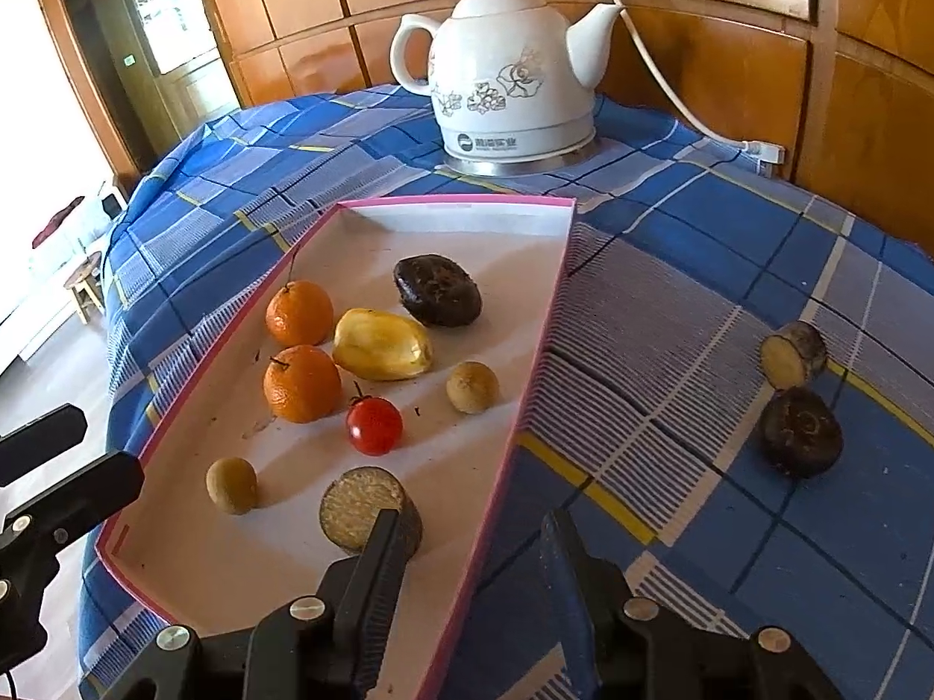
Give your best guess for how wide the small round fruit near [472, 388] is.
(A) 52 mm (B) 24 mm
B
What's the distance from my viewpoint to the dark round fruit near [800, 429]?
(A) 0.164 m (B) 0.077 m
A
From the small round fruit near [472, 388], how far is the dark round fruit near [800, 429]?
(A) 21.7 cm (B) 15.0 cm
B
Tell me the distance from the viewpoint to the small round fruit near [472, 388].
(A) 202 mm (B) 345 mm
A
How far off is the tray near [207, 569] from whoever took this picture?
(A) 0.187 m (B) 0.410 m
A
